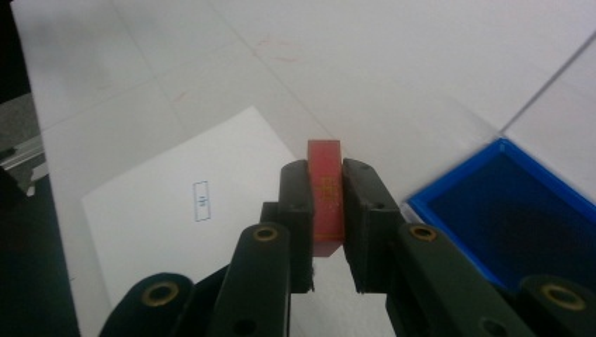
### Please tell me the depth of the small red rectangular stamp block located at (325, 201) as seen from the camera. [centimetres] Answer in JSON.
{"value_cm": 9.4}

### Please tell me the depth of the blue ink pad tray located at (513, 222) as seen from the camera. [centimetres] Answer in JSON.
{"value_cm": 17.1}

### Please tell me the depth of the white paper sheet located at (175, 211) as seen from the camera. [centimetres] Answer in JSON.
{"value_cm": 21.0}

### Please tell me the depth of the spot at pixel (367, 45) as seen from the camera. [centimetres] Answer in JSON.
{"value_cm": 28.5}

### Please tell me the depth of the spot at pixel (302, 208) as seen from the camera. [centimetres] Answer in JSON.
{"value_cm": 7.9}

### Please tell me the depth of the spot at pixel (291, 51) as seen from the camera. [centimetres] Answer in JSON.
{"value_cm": 29.0}

